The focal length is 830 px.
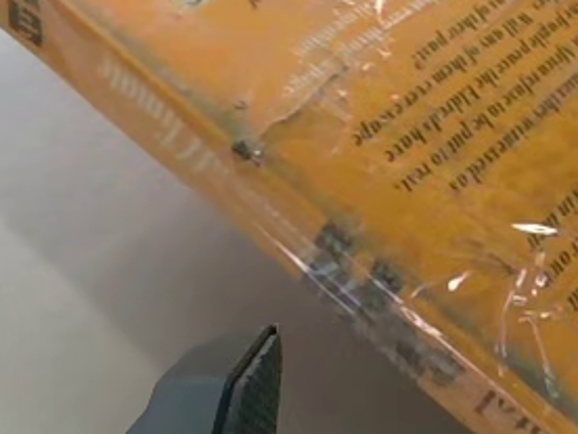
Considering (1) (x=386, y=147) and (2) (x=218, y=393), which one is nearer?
(2) (x=218, y=393)

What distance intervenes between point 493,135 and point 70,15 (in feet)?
0.34

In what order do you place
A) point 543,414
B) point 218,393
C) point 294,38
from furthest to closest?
point 294,38 → point 543,414 → point 218,393

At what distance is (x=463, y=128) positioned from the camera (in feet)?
0.63

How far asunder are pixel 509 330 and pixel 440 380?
0.02m

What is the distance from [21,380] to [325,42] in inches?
4.34

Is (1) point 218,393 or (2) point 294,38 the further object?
(2) point 294,38

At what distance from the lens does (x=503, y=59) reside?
0.21m

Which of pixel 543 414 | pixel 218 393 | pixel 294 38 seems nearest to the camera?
pixel 218 393

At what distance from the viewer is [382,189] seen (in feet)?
0.59

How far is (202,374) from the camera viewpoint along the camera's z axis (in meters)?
0.08

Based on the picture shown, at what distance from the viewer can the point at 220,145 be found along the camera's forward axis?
183 mm

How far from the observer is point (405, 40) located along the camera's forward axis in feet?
0.68

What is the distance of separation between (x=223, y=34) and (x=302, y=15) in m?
0.02

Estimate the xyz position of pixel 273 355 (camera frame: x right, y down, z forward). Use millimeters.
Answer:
(-2, 17, 98)

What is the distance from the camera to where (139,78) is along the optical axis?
0.19 m

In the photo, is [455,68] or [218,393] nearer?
[218,393]

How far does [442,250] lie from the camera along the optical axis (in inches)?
6.77

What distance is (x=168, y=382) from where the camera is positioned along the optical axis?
0.08 meters

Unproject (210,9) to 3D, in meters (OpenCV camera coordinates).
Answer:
(-0.018, -0.049, 0.205)

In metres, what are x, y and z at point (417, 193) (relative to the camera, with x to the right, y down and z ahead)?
(0.028, -0.005, 0.180)

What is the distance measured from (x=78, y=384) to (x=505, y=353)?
0.347 ft
